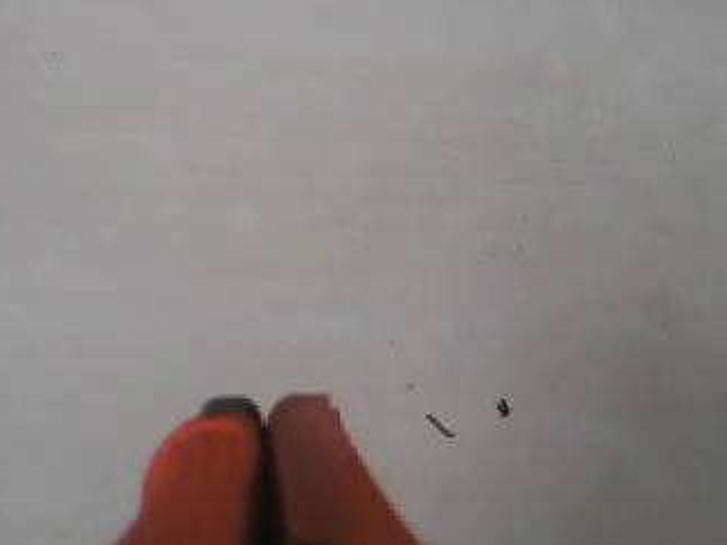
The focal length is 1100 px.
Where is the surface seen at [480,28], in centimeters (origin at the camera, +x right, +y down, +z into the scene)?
(3.0, -6.4, 28.8)

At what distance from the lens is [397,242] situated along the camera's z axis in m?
0.280

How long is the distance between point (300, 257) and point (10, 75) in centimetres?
8.2

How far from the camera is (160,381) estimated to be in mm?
260

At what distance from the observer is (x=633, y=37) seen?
0.303 m

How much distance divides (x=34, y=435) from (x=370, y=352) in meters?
0.083

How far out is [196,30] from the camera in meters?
0.264

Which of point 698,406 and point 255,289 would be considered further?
point 698,406

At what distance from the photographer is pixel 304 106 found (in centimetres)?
27.3

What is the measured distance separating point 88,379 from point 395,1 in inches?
4.77

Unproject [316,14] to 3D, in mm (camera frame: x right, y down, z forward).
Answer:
(-12, -65, 274)

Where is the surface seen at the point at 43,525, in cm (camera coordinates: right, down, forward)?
(-7.2, 5.7, 25.1)

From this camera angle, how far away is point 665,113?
1.001 ft

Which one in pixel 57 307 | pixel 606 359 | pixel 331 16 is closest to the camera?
pixel 57 307

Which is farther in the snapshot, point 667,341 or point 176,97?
point 667,341

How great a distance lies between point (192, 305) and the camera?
0.263 meters

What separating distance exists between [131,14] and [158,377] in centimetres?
8.7

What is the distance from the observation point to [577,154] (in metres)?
0.296

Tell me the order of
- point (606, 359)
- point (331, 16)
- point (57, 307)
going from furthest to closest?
point (606, 359), point (331, 16), point (57, 307)

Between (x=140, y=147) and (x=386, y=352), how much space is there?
0.079 meters

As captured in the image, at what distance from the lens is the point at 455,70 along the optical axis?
0.286 m

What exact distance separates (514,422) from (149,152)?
4.49 inches
